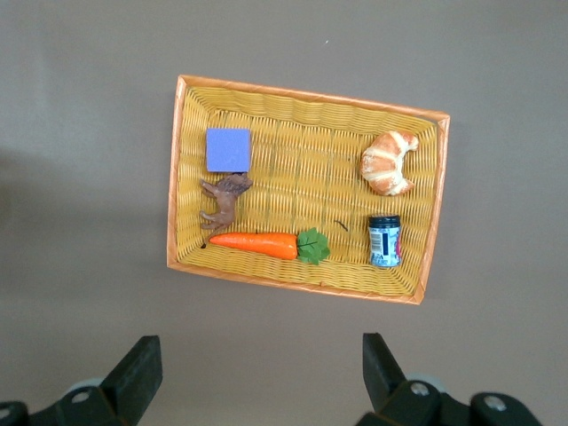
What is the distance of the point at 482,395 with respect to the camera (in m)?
0.101

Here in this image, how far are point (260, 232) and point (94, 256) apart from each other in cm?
28.2

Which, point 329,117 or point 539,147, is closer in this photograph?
point 329,117

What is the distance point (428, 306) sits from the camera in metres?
0.573

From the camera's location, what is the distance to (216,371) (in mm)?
588

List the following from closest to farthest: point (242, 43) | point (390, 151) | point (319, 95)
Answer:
1. point (319, 95)
2. point (390, 151)
3. point (242, 43)

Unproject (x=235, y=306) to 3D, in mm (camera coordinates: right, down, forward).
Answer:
(-85, 155, 576)

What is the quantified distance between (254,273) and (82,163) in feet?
1.100

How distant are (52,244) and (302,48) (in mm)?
519

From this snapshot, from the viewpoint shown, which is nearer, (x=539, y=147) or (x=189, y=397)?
(x=539, y=147)

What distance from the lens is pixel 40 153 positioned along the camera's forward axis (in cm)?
55.4

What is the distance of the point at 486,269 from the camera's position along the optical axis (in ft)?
1.853

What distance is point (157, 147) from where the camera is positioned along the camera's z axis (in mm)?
552

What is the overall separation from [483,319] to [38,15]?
0.869m

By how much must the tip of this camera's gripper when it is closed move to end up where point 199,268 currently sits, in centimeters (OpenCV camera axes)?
(-11.6, 1.9, 33.9)

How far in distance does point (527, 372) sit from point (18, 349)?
0.875 m

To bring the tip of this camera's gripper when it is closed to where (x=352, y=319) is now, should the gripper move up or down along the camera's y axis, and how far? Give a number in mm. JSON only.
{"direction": "down", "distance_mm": 116}

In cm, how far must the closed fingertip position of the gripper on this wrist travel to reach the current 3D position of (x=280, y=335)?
44.1

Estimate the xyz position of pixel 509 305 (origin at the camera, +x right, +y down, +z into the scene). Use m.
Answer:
(0.375, 0.153, 0.571)

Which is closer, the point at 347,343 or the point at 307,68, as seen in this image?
the point at 307,68

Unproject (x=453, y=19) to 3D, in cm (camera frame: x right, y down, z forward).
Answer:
(26.0, -30.1, 52.6)

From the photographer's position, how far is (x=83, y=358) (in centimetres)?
58.7

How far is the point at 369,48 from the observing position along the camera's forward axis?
532 millimetres

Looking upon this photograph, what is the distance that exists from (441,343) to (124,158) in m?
0.610

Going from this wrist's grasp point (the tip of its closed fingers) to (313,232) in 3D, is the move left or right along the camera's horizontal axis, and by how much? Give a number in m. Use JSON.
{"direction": "right", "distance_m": 0.052}

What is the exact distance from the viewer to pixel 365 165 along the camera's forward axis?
1.678 ft

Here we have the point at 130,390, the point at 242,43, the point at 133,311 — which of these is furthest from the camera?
the point at 133,311
